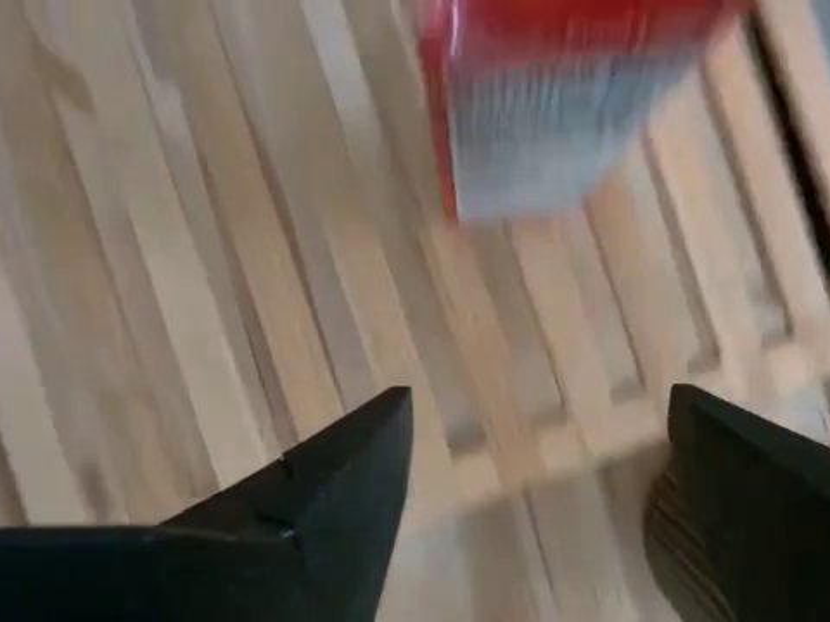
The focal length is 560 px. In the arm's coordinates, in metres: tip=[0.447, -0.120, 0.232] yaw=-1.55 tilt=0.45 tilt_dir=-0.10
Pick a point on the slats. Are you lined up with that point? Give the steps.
Slats: at (277, 311)
Spot straight below the gripper: (515, 387)
Offset right in the image ≈ -0.074 m
Offset up in the image ≈ 0.023 m
Image right, in the arm's axes = (cos(yaw), sin(yaw)) = (cos(-1.55), sin(-1.55)) = (0.021, -1.000)
Image up, in the arm's axes = (-sin(yaw), cos(yaw)) = (1.000, 0.021)
Move = offset right × image right + offset up × image up = -0.074 × (0.021, -1.000) + 0.023 × (1.000, 0.021) = (0.021, 0.074) m
New position = tip + move = (0.447, -0.120) + (0.021, 0.074) = (0.468, -0.046) m
Distance to move = √(0.021² + 0.074²) = 0.077 m
Lined up (within 0.02 m)? 0.077 ≥ 0.02, so no
